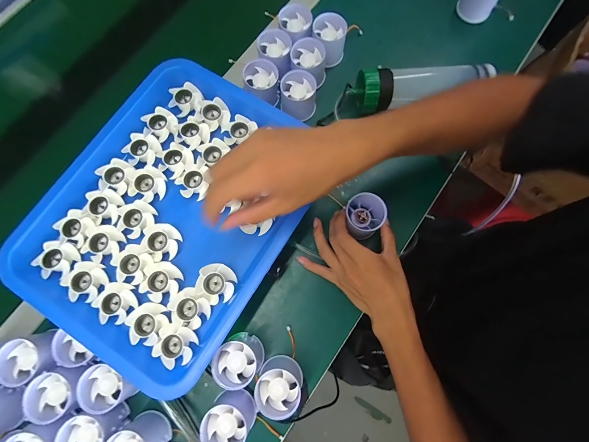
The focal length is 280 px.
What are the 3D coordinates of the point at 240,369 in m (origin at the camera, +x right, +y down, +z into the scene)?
(-0.063, 0.174, 0.324)

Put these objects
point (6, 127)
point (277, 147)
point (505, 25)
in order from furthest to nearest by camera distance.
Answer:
point (6, 127)
point (505, 25)
point (277, 147)

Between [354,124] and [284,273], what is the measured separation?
0.740 ft

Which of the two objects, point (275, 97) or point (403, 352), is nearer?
point (403, 352)

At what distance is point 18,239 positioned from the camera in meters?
0.312

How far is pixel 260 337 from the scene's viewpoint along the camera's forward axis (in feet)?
1.215

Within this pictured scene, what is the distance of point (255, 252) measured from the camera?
331 millimetres

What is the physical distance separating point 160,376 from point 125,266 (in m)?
0.125

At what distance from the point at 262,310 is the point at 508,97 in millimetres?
374

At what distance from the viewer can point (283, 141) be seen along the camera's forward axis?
0.723 feet

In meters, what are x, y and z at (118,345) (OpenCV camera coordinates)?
(-0.185, 0.131, 0.290)

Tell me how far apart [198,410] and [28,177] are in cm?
102.3

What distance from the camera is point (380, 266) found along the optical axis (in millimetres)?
332

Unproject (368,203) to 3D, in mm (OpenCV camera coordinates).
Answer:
(106, -25, 397)

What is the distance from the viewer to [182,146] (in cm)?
35.0

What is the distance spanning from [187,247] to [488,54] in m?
0.674

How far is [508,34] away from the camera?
50.5 cm

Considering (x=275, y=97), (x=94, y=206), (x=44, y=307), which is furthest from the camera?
(x=275, y=97)

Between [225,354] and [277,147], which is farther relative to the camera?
[225,354]

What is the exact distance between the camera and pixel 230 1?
1372 millimetres

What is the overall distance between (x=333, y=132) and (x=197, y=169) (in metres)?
0.178

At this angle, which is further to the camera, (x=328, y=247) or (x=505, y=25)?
(x=505, y=25)

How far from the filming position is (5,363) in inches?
12.84
